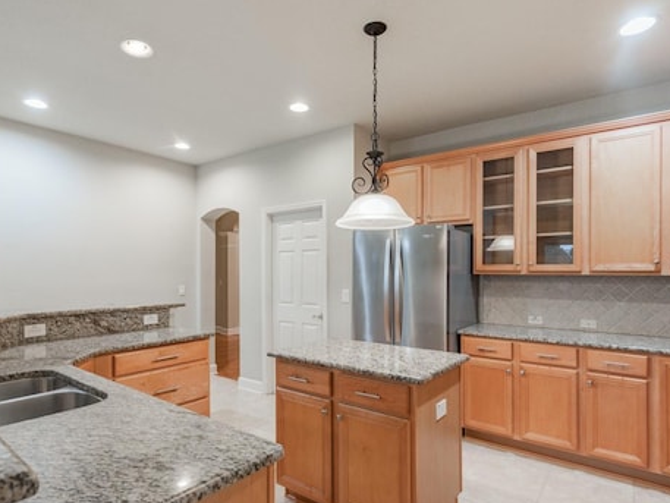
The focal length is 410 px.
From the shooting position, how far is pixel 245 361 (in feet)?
15.6

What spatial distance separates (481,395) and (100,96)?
3905 millimetres

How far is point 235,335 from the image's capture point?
7664mm

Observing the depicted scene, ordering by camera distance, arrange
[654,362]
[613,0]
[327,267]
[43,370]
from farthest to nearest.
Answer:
[327,267], [654,362], [613,0], [43,370]

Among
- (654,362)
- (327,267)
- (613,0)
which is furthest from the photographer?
(327,267)

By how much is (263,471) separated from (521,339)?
2.60 metres

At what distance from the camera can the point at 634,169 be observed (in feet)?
9.94

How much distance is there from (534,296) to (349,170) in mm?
2006

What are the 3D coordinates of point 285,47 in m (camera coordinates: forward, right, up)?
(2.69, -0.33, 1.30)

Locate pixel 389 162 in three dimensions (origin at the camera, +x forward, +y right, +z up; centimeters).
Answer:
(439, 55, 93)

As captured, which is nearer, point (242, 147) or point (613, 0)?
point (613, 0)

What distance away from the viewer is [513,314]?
372cm

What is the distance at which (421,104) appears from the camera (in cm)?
363

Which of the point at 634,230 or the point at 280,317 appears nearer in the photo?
the point at 634,230

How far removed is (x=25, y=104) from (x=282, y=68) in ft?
7.67

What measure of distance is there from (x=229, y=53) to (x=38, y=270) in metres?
2.96

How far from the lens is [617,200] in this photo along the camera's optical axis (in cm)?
308

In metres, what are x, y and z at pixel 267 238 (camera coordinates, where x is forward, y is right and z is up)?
(4.68, -0.78, 0.14)

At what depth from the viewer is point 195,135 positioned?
430 centimetres

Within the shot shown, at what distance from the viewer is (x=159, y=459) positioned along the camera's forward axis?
0.96 m

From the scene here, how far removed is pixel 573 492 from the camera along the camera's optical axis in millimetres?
2627

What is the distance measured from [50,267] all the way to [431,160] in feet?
12.8

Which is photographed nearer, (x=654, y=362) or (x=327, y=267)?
(x=654, y=362)
